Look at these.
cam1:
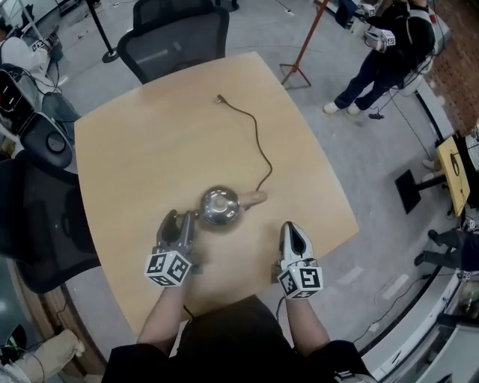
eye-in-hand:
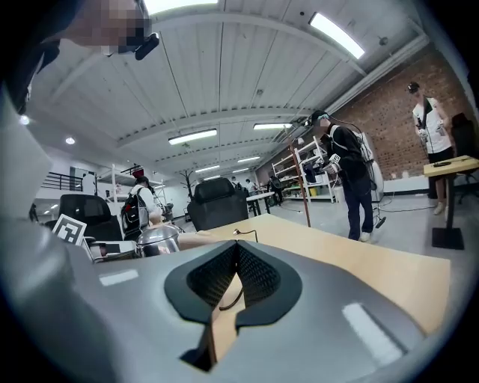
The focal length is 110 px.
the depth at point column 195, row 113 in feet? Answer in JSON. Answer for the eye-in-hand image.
{"estimate_ft": 5.3}
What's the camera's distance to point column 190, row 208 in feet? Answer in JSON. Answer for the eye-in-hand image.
{"estimate_ft": 2.2}
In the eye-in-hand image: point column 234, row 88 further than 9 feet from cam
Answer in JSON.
{"estimate": false}
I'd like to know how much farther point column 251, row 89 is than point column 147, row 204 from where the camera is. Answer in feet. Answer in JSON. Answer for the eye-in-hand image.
{"estimate_ft": 2.0}
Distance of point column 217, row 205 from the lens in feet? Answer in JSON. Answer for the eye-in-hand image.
{"estimate_ft": 2.3}
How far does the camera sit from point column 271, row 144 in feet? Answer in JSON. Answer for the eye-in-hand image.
{"estimate_ft": 11.5}
